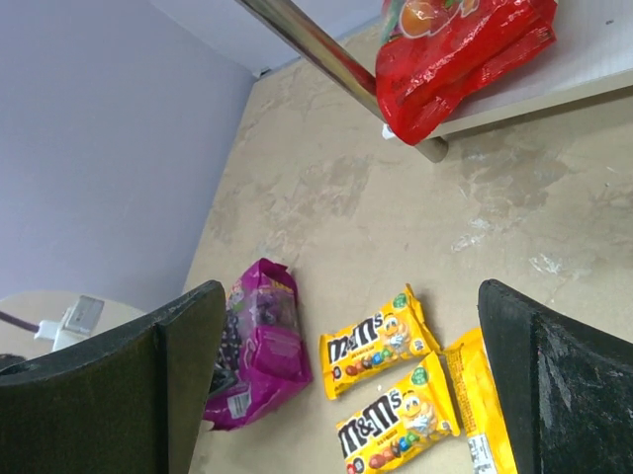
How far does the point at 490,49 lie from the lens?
26.9 cm

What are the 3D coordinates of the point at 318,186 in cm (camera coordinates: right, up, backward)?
(0.4, 6.7, -56.9)

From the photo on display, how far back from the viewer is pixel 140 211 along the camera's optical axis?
0.765 meters

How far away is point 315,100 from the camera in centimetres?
65.4

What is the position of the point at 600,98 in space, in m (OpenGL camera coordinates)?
(0.224, 0.110, -0.319)

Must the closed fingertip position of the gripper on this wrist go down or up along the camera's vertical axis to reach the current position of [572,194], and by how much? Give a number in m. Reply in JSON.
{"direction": "up", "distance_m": 0.051}

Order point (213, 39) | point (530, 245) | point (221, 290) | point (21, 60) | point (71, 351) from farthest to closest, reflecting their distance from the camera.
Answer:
1. point (213, 39)
2. point (21, 60)
3. point (530, 245)
4. point (221, 290)
5. point (71, 351)

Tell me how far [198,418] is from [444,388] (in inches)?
9.58

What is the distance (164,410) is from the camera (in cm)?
10.4

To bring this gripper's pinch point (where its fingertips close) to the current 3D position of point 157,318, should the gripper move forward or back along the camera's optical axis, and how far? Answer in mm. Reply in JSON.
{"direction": "back", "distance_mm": 40}

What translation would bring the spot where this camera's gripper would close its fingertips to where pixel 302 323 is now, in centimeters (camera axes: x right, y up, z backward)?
(-2.8, -8.2, -35.0)

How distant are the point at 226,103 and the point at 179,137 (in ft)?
0.412

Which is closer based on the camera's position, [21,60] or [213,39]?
[21,60]

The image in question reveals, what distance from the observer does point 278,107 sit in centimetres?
74.0

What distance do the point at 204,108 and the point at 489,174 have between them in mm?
622

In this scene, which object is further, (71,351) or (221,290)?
(221,290)

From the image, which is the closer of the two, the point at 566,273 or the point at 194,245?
the point at 566,273

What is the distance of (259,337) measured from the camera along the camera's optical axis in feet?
1.444

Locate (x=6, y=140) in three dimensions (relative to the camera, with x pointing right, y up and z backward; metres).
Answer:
(-0.443, 0.138, -0.655)

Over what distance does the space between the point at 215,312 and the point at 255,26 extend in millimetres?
729

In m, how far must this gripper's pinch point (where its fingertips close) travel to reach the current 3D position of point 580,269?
0.224

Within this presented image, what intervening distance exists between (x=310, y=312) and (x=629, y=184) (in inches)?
13.14

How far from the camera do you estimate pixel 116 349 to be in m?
0.090

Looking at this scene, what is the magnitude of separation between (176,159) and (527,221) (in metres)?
0.648

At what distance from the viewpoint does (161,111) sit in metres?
0.792

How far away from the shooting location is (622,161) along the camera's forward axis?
0.291 m

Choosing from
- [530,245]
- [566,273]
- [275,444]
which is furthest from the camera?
[275,444]
